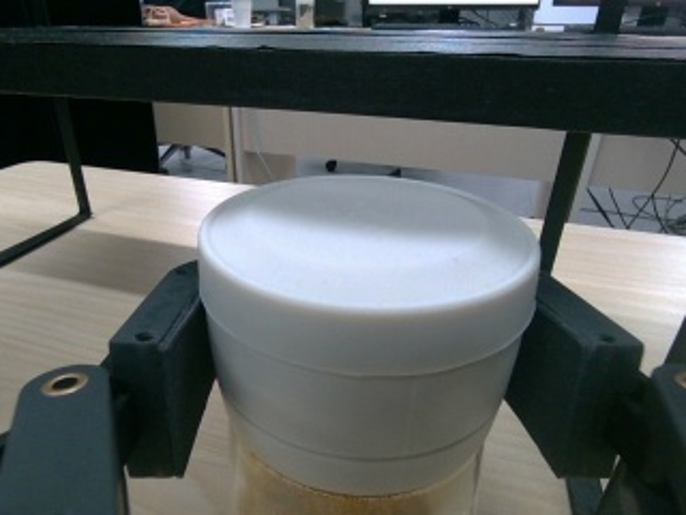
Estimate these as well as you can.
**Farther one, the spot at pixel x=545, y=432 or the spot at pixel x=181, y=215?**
the spot at pixel x=181, y=215

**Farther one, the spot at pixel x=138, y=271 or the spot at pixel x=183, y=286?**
the spot at pixel x=138, y=271

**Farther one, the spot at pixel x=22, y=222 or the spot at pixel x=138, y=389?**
the spot at pixel x=22, y=222

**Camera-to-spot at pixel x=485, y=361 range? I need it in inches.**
2.8 in

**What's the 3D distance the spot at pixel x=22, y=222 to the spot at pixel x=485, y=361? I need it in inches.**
21.5 in

